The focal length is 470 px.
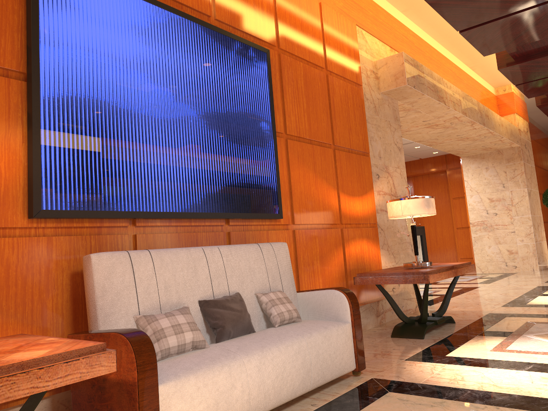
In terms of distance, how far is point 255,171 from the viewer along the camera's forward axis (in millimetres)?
3694

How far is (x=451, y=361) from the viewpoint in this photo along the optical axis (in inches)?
133

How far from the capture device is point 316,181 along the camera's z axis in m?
4.45

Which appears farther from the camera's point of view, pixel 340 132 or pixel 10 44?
pixel 340 132

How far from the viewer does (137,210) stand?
9.20 feet

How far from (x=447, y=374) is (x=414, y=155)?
9221mm

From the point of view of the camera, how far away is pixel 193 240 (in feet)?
10.4

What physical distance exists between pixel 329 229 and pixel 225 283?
1.79m

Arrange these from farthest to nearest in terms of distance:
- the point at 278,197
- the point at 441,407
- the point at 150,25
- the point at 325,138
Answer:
the point at 325,138 > the point at 278,197 > the point at 150,25 > the point at 441,407

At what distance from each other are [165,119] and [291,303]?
4.81ft

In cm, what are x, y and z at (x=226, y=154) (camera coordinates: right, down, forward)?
(-35, -23, 347)

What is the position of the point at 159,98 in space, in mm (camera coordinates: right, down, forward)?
(-739, -568, 3052)

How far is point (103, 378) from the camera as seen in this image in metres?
2.03

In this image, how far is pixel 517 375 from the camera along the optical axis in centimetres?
293

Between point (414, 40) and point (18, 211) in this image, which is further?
point (414, 40)

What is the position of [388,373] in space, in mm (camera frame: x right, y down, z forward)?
(775, 1261, 3202)

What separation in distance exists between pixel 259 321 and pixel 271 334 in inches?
12.3

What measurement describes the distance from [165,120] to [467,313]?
13.7 ft

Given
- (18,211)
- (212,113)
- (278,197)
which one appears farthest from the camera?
(278,197)

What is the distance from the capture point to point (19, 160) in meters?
2.37

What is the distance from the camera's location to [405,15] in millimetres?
7041

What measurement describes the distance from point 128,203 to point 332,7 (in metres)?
3.58

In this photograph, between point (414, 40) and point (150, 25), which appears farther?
point (414, 40)
